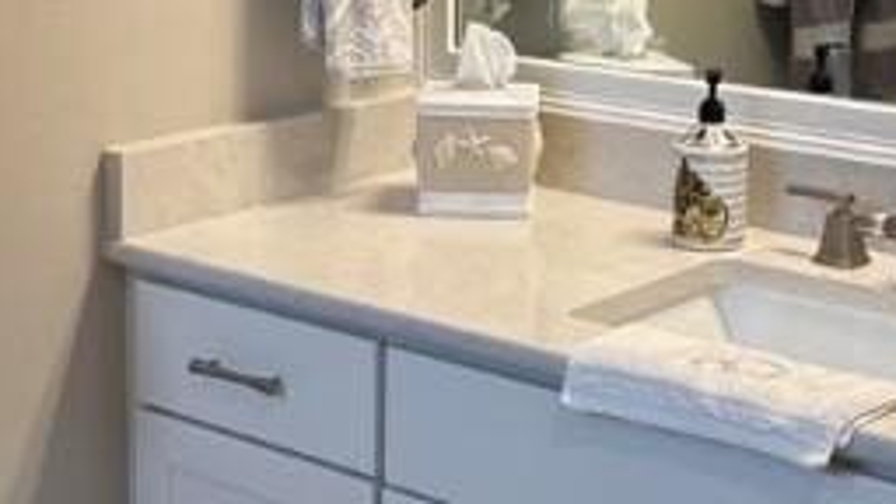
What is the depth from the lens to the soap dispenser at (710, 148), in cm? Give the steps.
Edge pixels: (715, 68), (706, 249)
Physical size parallel to the image plane ≈ 19.7 cm
Apparent size = √((715 - 706)² + (249 - 68)²) = 181 px
Focal length ≈ 1970 px
Distance = focal length × physical size / apparent size = 1970 × 19.7 / 181 = 214.4 cm
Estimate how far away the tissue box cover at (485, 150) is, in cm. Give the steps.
Edge pixels: (474, 87), (474, 216)
Physical size parallel to the image plane ≈ 14.8 cm
Apparent size = 216 - 87 = 129 px
Distance = focal length × physical size / apparent size = 1970 × 14.8 / 129 = 226.0 cm
